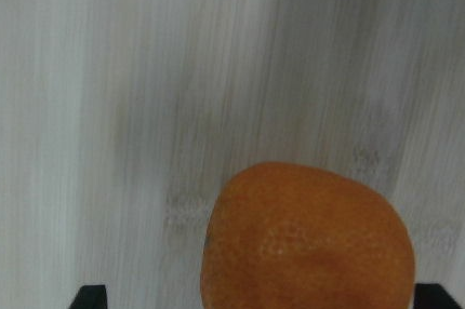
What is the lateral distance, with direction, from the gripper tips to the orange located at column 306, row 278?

Right: 1.5 cm.

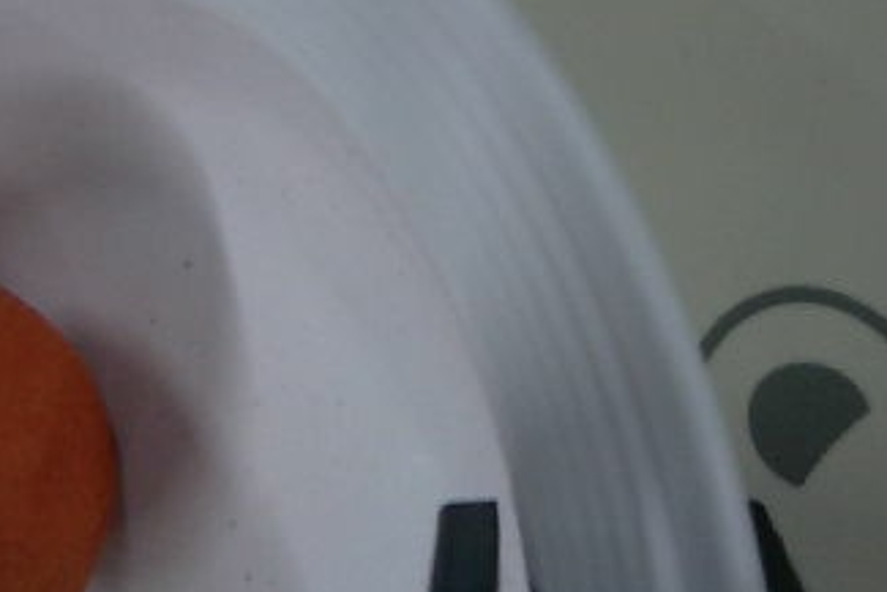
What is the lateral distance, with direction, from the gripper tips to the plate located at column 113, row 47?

Left: 6.8 cm.

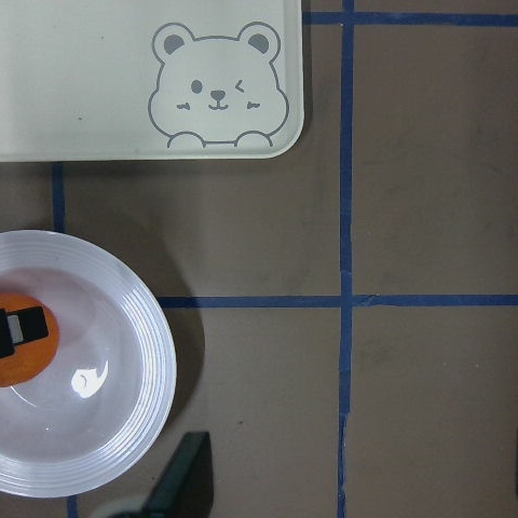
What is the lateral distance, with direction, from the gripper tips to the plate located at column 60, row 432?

Left: 23.9 cm.

